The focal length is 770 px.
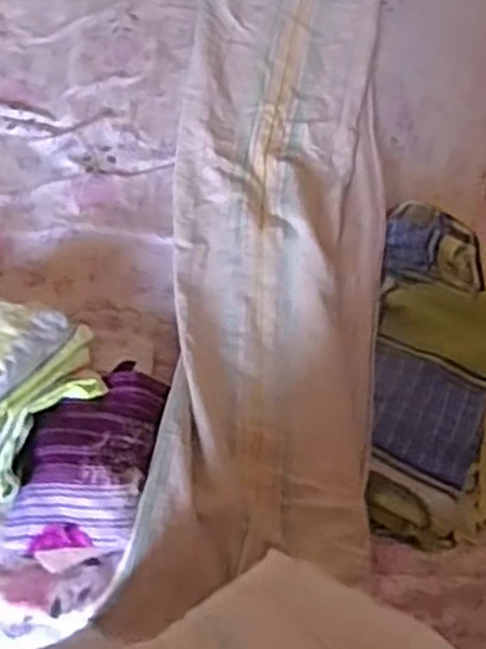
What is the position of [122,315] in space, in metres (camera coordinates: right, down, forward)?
(-0.160, -0.015, 1.059)

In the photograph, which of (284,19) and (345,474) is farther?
(284,19)

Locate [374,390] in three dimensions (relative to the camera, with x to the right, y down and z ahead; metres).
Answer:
(0.165, 0.080, 0.975)

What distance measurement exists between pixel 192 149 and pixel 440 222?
0.38 meters

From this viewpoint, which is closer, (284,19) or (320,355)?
(320,355)

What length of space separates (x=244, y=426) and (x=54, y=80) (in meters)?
0.62

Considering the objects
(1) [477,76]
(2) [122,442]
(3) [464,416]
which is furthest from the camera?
(1) [477,76]

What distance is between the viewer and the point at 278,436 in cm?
94.8

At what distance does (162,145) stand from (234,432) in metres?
0.46

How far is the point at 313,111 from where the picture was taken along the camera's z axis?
3.754ft

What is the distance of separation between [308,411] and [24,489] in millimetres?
334

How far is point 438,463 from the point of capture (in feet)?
3.18

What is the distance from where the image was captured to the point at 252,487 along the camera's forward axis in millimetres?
914

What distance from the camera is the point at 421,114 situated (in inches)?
45.28

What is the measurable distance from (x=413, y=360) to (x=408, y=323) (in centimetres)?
4.6

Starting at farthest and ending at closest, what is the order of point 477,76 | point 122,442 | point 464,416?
point 477,76, point 464,416, point 122,442

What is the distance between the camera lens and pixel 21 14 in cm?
121.6

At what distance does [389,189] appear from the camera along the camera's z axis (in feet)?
3.64

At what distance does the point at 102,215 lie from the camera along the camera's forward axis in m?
1.10

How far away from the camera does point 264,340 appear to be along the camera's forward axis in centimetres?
99.3

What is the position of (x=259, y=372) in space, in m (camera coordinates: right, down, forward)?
(0.022, 0.058, 0.976)

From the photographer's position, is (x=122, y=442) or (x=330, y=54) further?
(x=330, y=54)

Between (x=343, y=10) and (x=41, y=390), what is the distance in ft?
2.52
